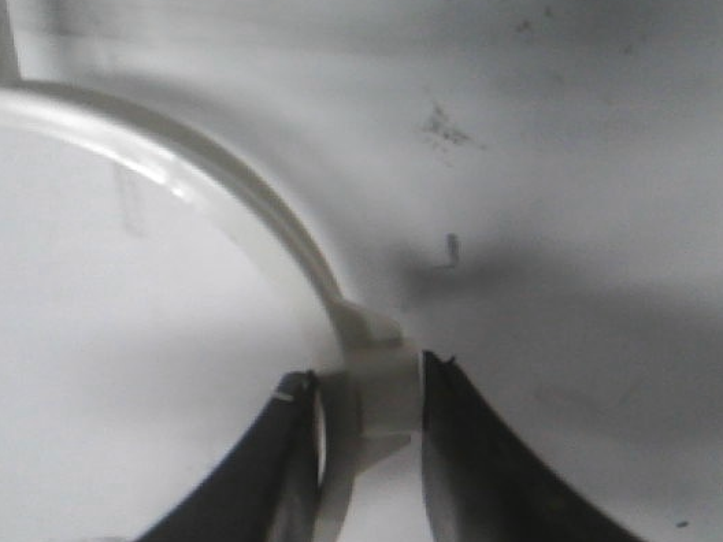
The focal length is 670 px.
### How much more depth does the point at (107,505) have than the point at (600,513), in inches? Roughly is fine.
3 inches

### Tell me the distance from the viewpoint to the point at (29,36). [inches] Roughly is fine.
5 inches

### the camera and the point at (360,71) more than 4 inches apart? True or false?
true

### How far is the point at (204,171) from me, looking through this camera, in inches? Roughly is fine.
4 inches

